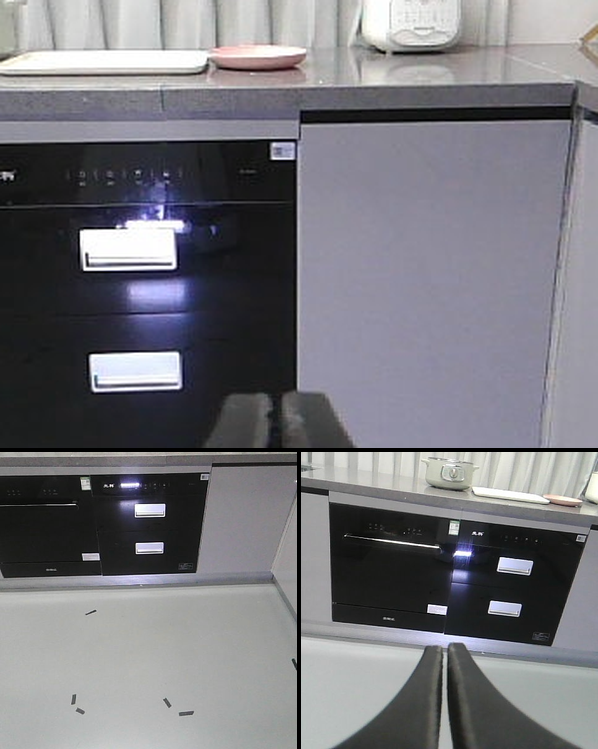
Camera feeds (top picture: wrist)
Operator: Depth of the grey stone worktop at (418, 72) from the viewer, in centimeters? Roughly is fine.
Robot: around 160 cm
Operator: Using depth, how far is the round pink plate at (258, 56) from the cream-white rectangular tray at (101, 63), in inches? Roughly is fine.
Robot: around 12 in
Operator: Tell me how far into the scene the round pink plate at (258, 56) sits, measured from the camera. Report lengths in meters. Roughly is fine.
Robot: around 1.61 m
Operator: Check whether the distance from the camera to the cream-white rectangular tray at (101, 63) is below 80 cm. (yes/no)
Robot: no
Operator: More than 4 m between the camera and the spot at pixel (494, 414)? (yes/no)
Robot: no
